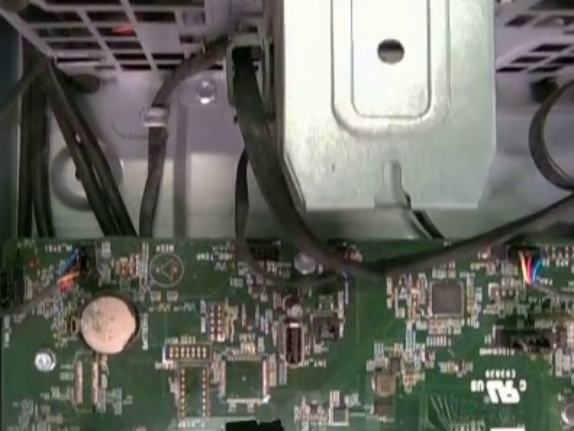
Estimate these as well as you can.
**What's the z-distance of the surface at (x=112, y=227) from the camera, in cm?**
21.3

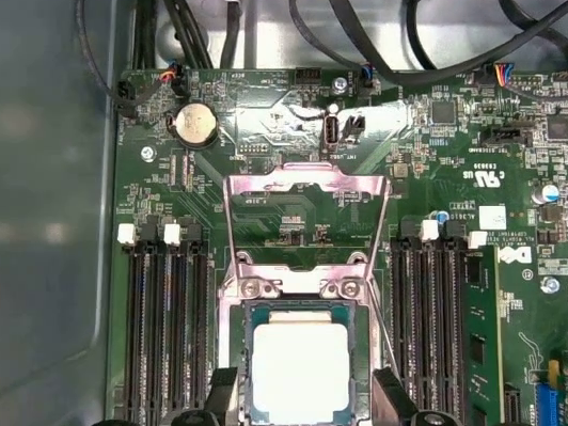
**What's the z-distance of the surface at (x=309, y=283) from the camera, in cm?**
19.7

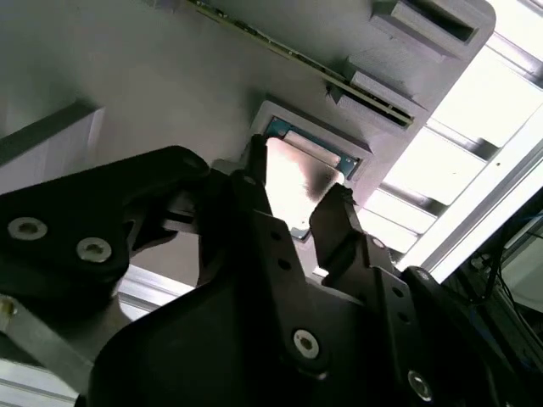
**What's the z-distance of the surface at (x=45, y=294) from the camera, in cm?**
6.1

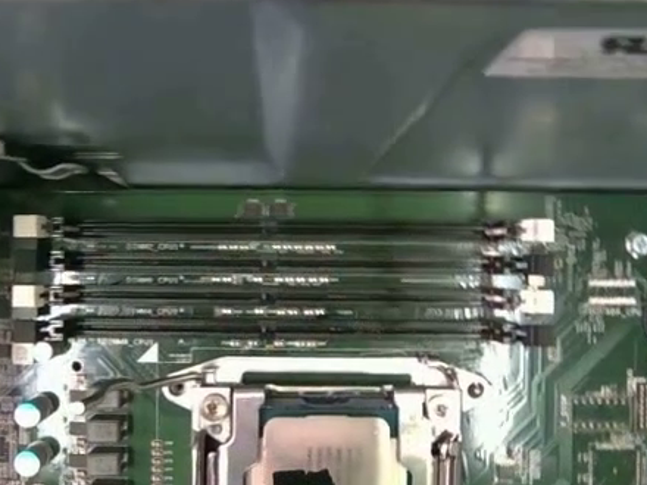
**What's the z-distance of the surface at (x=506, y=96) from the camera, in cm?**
9.9

